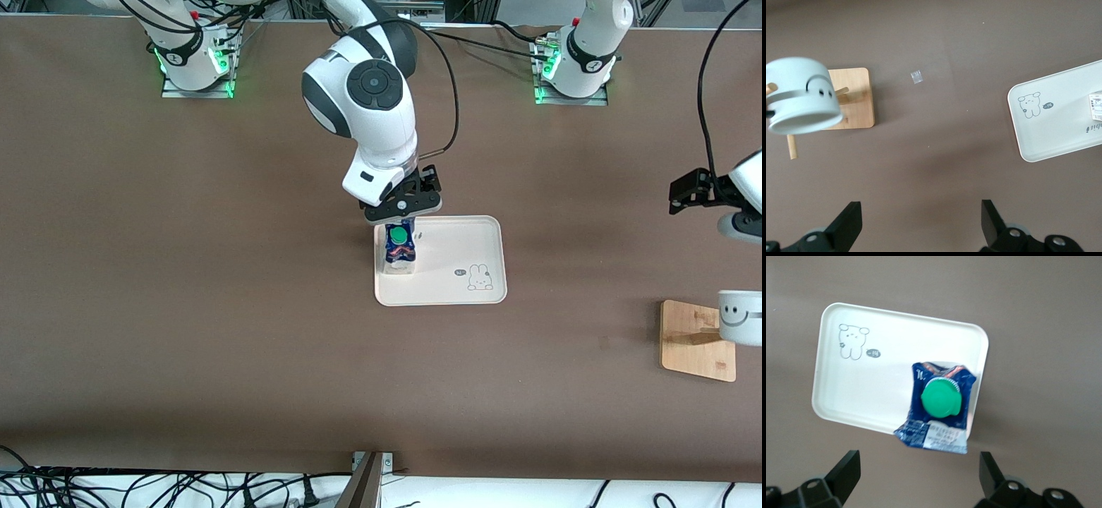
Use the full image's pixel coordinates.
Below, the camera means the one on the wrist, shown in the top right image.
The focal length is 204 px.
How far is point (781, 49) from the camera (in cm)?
53.0
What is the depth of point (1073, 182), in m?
0.57
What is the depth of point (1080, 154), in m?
0.56
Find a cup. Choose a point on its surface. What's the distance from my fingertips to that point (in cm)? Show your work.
Where the fingertips would meet: pixel (922, 205), depth ≈ 16.4 cm
Cup: pixel (803, 94), depth ≈ 26.5 cm
Ahead = object depth - fingertip depth = 26.5 - 16.4 = 10.1 cm
Right of the fingertips ≈ -16.3 cm
Down from the fingertips ≈ -10.7 cm
Distance = √(ahead² + right² + down²) = √(10.1² + (-16.3)² + (-10.7)²) = 22.0 cm
